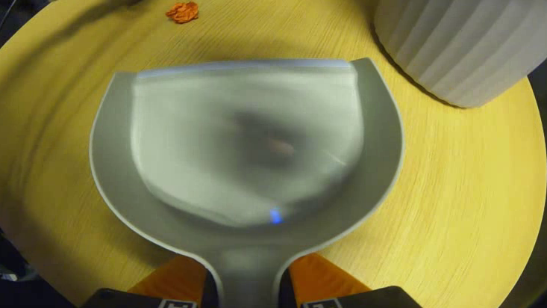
* **Euclidean distance point [345, 90] to point [73, 125] (inches):** 9.9
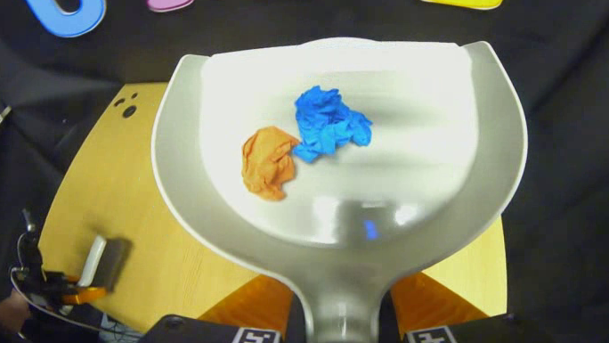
* **Euclidean distance point [391, 51] to point [498, 278] (inches):** 11.3
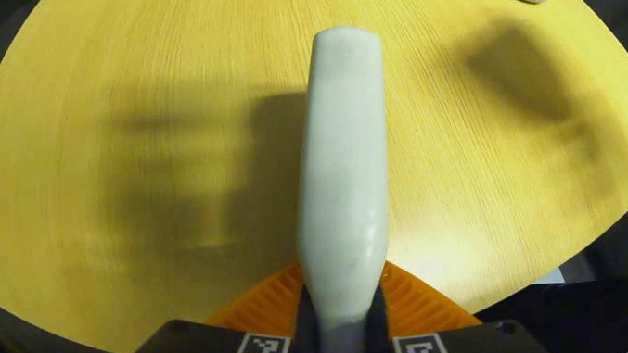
* **Euclidean distance point [518, 49] to point [437, 13] (inches):** 4.8
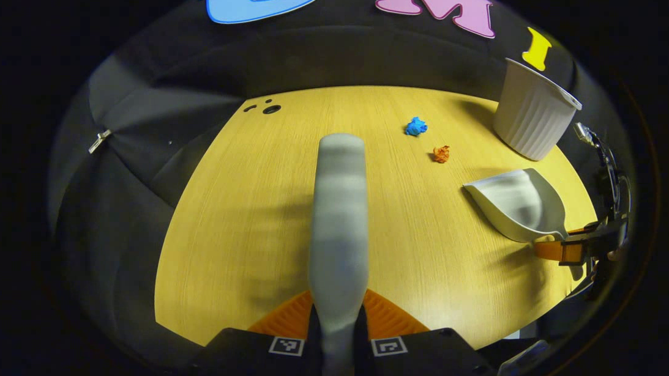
* **Euclidean distance point [395, 268] to point [336, 269] (inches):** 6.0
